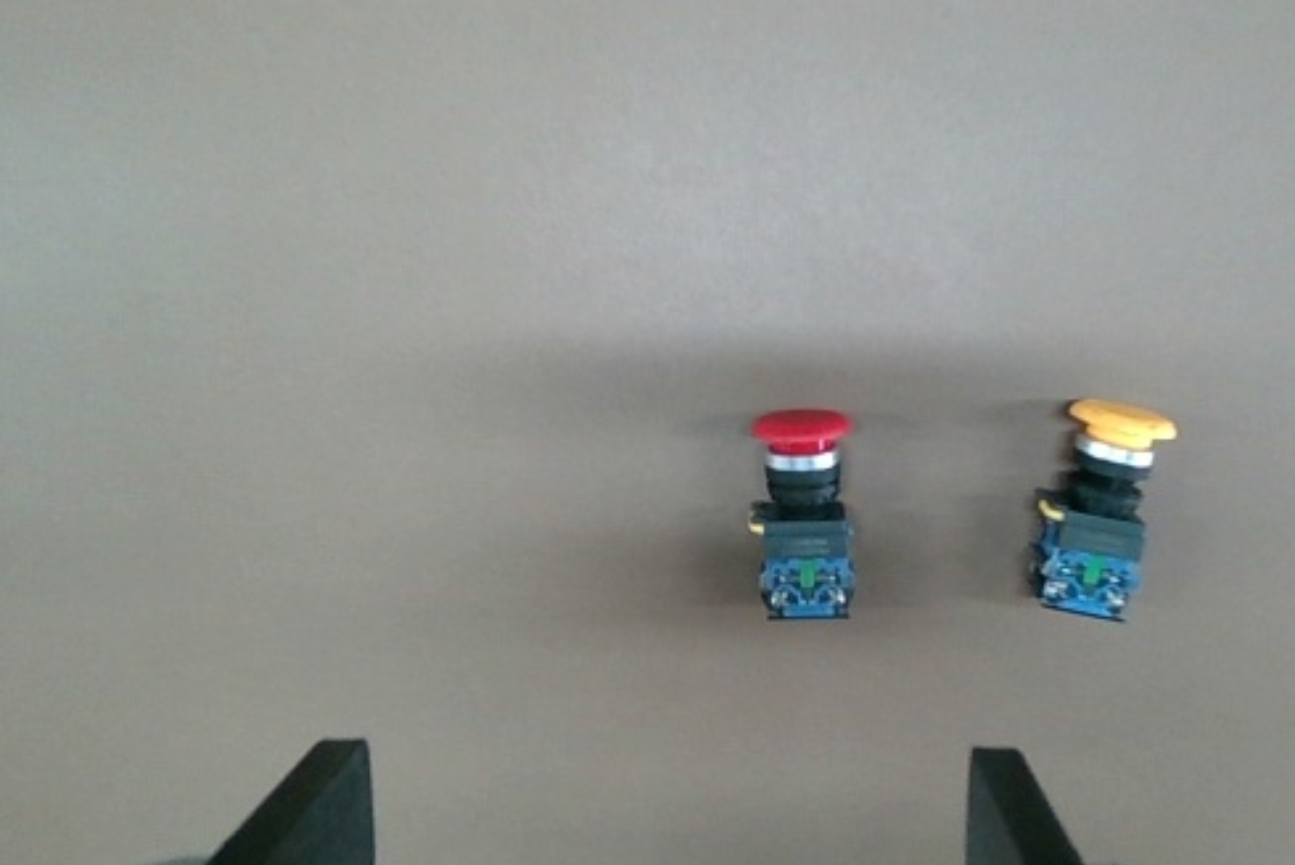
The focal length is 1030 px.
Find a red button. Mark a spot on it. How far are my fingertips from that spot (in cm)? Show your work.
Where the fingertips would meet: at (679, 773), depth ≈ 16.4 cm
Red button: at (783, 429), depth ≈ 38.6 cm
Ahead = object depth − fingertip depth = 38.6 − 16.4 = 22.2 cm
Right of the fingertips ≈ 2.5 cm
Down from the fingertips ≈ -4.9 cm
Straight-line distance = √(ahead² + right² + down²) = √(22.2² + 2.5² + (-4.9)²) = 22.9 cm
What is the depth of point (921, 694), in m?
0.426
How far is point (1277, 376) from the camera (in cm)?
40.1
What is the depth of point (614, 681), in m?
0.433
